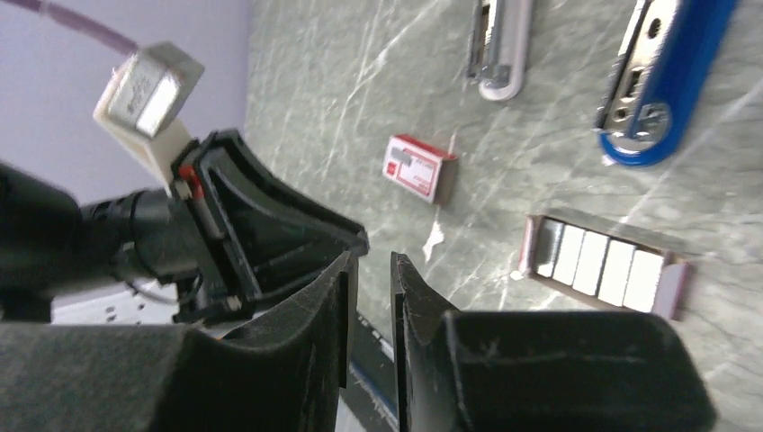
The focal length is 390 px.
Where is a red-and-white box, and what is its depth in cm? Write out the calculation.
Location: (419, 166)
Opposite edges: (410, 190), (430, 145)
Span in pixels = √((430 - 410)² + (190 - 145)²) = 49 px
Physical span ≈ 4.0 cm
Distance from the camera = focal length · physical span / span in pixels = 390 · 4.0 / 49 = 31.8 cm
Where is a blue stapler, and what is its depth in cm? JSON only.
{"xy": [677, 27], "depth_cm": 16.5}
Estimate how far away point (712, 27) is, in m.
0.17
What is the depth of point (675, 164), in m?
0.19
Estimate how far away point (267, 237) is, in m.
0.25
